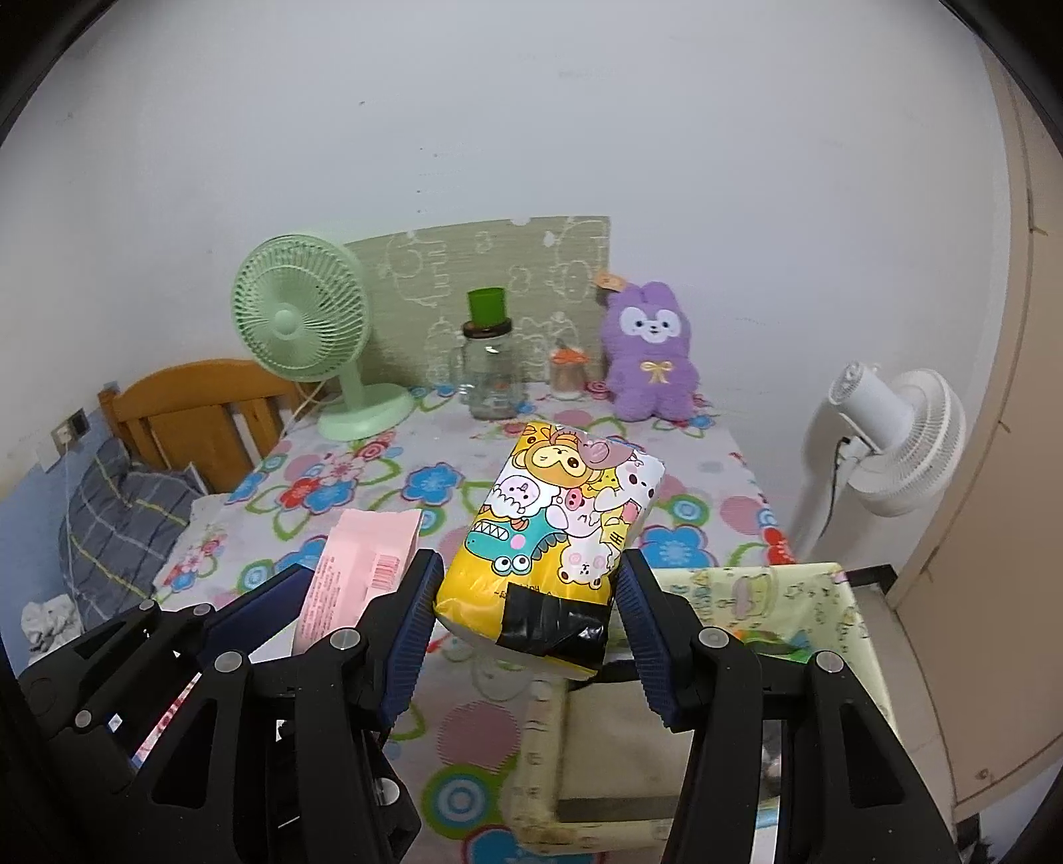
> Would a person facing the camera need to reach to their left to get the green desk fan?
[A] no
[B] yes
A
> Which side of centre would the green desk fan appear on in a copy of this photo wrongly mirrored left-to-right once, left or right?
[A] right
[B] left
A
> Starting a slow downward pan at the top of the picture, which would a viewer see before the other: the pink pack located at (x=363, y=565) or the green desk fan?
[A] the green desk fan
[B] the pink pack
A
> If the pink pack located at (x=363, y=565) were nudged slightly to the left in the image, would the gap between it and the purple plush rabbit in the photo shrink?
[A] yes
[B] no
B
> Loading items starting from the right side of the image, is the purple plush rabbit loaded after or before the pink pack located at (x=363, y=565)?
[A] before
[B] after
A
> Dragging both straight at the camera, does the pink pack located at (x=363, y=565) reach it before the purple plush rabbit?
[A] yes
[B] no
A
